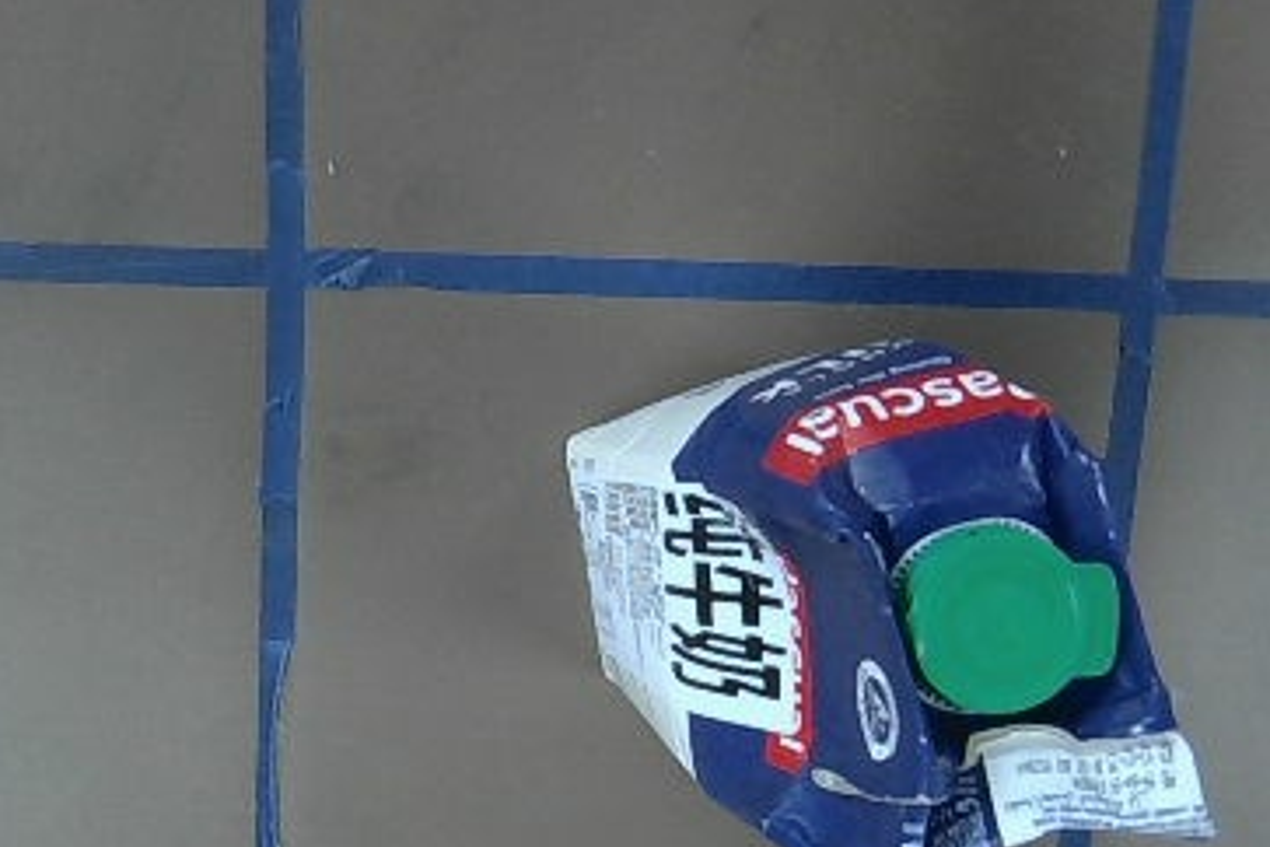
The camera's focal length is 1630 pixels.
The width of the green cap is 3.5 cm.
The range from the camera to the green cap is 26.5 cm.
